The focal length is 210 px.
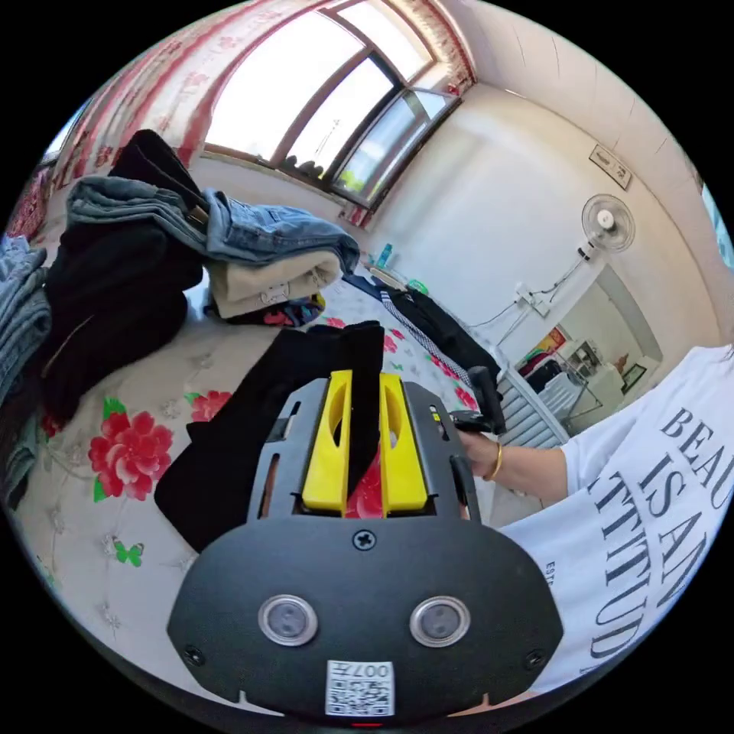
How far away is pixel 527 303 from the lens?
1631mm

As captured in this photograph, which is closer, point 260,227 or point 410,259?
point 260,227

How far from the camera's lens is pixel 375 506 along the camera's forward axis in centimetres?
37.0

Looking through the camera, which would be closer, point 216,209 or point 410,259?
point 216,209

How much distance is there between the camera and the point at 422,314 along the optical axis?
1258mm

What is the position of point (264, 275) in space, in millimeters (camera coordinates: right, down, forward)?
(-227, -212, 409)

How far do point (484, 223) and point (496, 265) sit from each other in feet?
1.397

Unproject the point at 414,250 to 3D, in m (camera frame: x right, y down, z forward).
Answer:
(0.485, -1.293, 2.034)

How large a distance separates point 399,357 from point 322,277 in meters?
0.474

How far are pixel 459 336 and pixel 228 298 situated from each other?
1.182 meters

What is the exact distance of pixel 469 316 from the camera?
200.8 centimetres

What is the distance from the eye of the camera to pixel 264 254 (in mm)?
386

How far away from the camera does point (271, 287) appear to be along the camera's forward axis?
1.536 feet

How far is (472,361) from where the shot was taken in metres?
1.148

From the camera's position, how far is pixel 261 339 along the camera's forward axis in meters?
0.533

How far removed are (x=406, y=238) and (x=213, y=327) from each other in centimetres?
218.9

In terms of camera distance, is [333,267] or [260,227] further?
[333,267]
